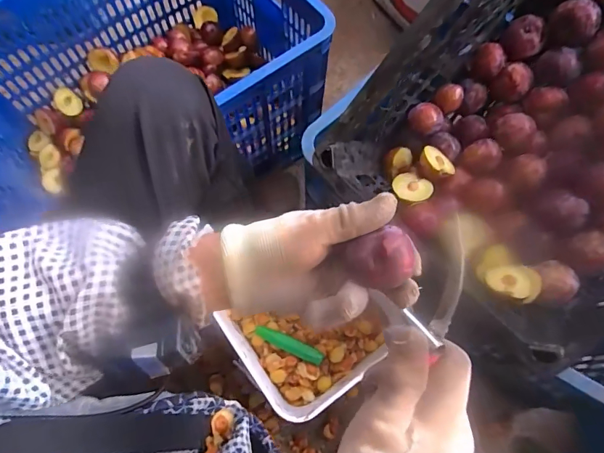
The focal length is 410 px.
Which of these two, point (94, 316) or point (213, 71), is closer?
point (94, 316)

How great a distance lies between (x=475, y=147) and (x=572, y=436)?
0.50m

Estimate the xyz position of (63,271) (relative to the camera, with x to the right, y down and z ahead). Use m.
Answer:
(-0.165, 0.031, 0.283)

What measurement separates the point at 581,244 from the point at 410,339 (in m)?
0.36

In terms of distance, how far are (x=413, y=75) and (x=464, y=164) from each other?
157 millimetres

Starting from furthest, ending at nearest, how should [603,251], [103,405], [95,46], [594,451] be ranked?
[95,46] > [594,451] > [603,251] > [103,405]

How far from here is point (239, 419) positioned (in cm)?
43.4

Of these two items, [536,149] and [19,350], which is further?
[536,149]

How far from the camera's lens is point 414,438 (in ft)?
0.74

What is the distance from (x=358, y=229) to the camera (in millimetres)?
284

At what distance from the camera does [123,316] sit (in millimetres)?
291

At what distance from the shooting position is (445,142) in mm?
590

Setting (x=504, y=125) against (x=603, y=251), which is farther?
(x=504, y=125)

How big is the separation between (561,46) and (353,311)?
0.51m

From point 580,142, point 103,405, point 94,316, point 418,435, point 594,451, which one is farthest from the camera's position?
point 594,451

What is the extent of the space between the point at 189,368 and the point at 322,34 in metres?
0.50

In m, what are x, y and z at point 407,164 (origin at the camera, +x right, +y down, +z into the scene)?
(0.157, -0.092, 0.607)

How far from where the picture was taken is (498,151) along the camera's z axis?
22.26 inches

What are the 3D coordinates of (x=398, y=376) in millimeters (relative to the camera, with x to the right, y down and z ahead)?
(57, 88, 240)

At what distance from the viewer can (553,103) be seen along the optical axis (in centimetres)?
56.0

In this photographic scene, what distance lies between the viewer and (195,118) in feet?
1.28

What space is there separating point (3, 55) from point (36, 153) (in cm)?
20.6

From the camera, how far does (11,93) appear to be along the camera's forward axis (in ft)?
2.42
